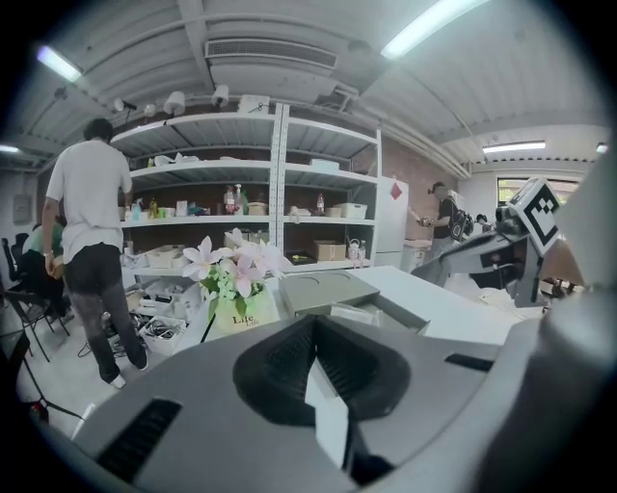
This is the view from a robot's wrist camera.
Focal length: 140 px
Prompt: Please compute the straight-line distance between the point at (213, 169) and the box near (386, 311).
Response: 1.41 metres

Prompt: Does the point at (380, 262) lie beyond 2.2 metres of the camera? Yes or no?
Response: No

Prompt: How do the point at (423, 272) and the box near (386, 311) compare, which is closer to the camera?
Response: The box near (386, 311)

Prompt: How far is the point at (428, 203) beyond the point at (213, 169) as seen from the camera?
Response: 1.60 metres

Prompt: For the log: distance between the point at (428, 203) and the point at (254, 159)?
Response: 3.37 metres

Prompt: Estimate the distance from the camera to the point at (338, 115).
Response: 1.58 metres

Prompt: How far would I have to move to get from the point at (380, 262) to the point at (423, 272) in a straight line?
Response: 0.66 metres

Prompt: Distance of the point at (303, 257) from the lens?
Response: 1.42 metres

